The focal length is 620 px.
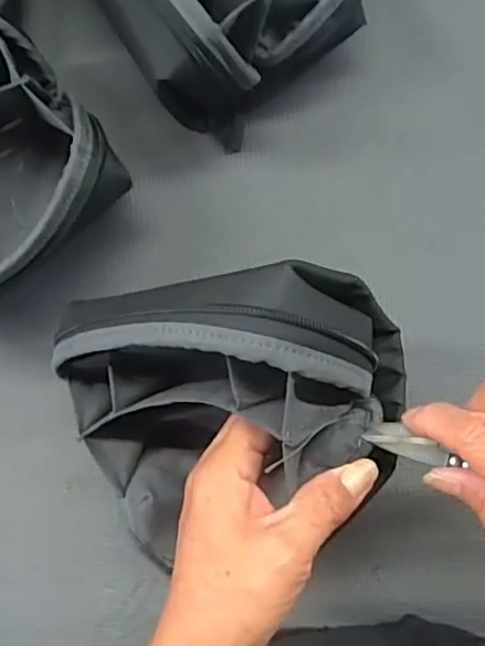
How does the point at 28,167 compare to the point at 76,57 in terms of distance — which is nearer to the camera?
the point at 28,167

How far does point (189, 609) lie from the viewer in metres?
0.24

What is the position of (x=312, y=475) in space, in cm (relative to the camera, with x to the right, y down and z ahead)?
(2.9, 6.3, 26.4)

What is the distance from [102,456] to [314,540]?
0.14m

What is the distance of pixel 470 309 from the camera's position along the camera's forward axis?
0.46 metres

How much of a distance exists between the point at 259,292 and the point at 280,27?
0.19 metres

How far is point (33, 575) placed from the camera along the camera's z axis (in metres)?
0.42

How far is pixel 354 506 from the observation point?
0.847 ft

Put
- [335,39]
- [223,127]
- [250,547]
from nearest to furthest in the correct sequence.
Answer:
[250,547] < [335,39] < [223,127]

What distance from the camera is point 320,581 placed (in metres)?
0.39

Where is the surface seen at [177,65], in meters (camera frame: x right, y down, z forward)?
(-0.033, -0.131, 0.312)

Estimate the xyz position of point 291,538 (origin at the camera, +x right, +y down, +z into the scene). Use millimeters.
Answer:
(18, 80, 237)

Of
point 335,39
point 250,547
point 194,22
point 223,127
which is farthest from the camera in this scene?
point 223,127

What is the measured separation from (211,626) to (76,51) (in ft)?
1.21

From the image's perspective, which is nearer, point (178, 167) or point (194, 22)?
point (194, 22)

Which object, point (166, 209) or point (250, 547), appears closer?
point (250, 547)

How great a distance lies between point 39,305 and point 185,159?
0.13 meters

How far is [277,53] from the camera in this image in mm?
345

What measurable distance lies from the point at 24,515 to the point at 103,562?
2.40 inches

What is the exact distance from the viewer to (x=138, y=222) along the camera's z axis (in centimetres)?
41.1

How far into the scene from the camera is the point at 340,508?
253 millimetres

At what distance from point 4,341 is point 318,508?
0.833 ft

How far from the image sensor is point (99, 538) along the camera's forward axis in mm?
416
